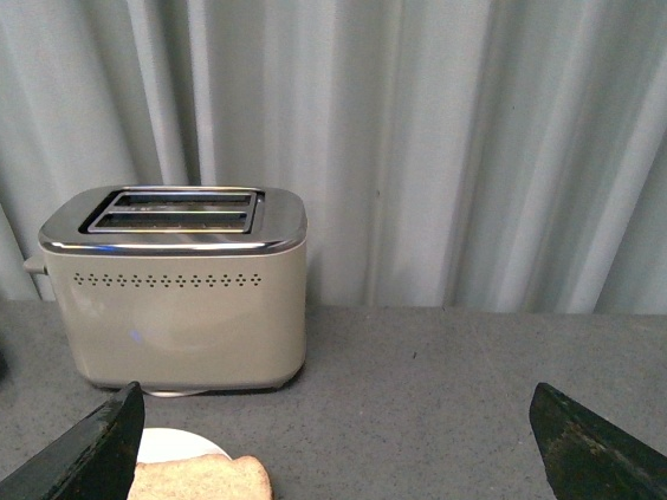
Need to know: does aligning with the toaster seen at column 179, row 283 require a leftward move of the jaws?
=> yep
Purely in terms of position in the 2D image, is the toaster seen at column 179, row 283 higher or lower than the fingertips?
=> In the 2D image, the toaster seen at column 179, row 283 appears higher than the fingertips.
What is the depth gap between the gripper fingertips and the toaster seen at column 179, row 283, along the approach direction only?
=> 29.4 cm in the pointing direction.
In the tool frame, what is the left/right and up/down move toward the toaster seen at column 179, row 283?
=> Shift 10.8 cm to the left and 13.8 cm down.
